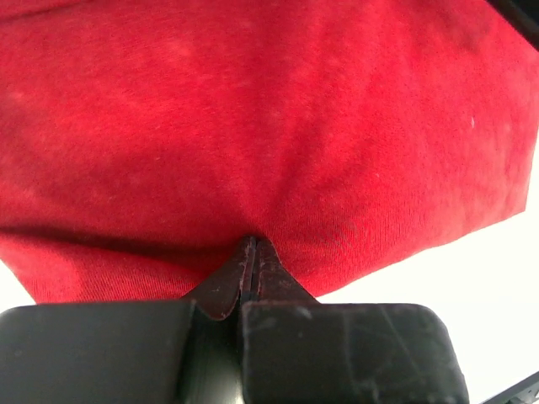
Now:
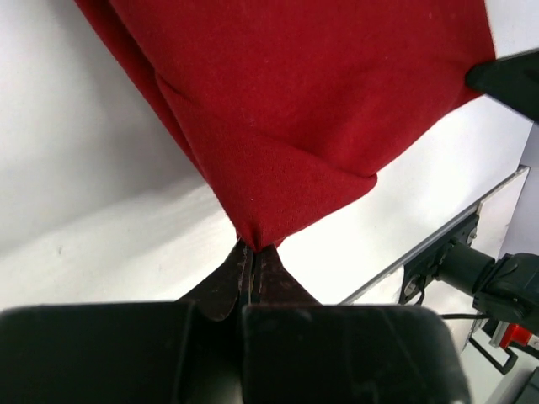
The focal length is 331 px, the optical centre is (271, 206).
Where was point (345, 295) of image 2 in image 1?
out of view
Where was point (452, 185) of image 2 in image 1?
[511, 358]
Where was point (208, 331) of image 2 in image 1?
on the gripper
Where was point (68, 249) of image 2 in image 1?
out of view
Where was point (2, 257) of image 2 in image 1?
out of view
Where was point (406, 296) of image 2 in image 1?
out of view
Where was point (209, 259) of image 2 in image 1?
out of view
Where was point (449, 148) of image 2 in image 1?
[506, 334]
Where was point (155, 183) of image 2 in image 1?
out of view
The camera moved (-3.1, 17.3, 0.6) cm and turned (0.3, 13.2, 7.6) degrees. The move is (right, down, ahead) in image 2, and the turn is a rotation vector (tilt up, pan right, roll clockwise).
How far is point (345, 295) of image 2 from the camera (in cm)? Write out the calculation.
Match in image 1: out of view, so can't triangulate
Depth by eye ≈ 35.9 cm
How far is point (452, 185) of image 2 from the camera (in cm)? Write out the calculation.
Match in image 1: (511, 358)
Lens distortion: small
Without the rotation = (511, 358) rotated by (-0.3, -13.2, -7.6) degrees = (425, 316)
Disparity in y = 316 − 185 = 131 px
Pixels from centre = 316 − 206 = 110 px
Depth = (focal length × move down − pixels from centre × move ahead) ÷ disparity = (331 × 17.3 − 110 × 0.6) ÷ 131 = (5726.3 − 66) ÷ 131 = 5660.3 ÷ 131 = 43.2 cm
